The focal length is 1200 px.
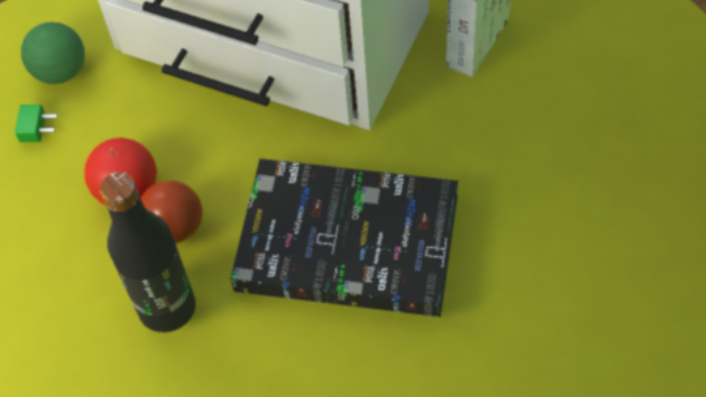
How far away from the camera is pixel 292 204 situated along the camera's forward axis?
1261 mm

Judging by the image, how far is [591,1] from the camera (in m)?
1.419

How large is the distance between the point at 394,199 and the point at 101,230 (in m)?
0.315

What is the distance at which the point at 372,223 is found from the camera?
124.4 cm

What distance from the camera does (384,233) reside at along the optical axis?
4.061 ft

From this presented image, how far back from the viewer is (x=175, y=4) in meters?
1.268

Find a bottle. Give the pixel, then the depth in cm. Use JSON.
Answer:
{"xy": [146, 257], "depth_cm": 110.1}

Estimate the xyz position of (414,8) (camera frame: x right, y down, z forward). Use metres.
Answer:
(0.069, -0.214, 1.355)

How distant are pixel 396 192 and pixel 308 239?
105 mm

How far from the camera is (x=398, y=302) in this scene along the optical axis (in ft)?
3.944

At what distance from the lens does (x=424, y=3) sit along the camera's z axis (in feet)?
4.569

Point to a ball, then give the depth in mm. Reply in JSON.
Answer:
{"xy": [52, 52], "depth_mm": 1340}

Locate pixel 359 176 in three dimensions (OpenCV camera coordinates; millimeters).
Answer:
(7, -23, 1275)

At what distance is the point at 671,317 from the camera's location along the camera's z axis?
3.943 feet
